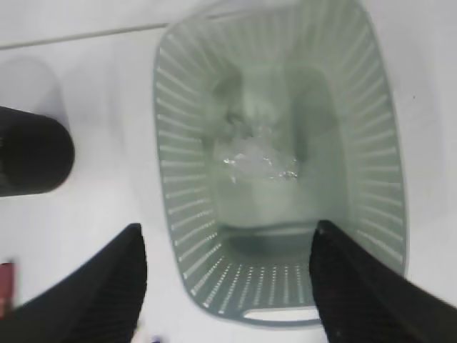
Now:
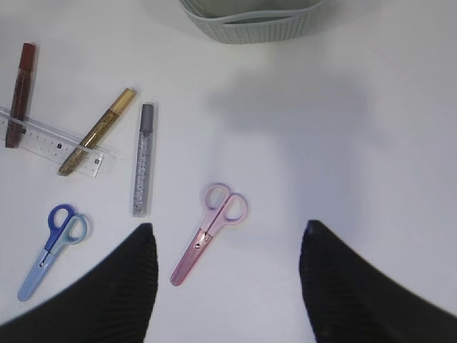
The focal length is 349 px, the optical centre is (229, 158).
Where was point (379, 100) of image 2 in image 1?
out of view
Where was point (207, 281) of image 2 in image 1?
out of view
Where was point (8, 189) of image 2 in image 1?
out of view
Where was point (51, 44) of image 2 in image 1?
[29, 261]
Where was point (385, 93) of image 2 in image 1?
out of view
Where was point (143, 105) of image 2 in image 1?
out of view
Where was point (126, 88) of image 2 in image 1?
hidden
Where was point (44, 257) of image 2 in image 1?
out of view
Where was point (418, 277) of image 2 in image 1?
out of view
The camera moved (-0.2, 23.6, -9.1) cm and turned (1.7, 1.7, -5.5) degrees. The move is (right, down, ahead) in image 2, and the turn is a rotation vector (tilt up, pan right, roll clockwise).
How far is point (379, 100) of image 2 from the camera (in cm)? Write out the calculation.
Match in image 1: out of view, so can't triangulate
Depth by eye ≈ 37.8 cm
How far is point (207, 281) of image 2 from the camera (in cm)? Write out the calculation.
Match in image 1: out of view, so can't triangulate
Depth by eye ≈ 38.9 cm
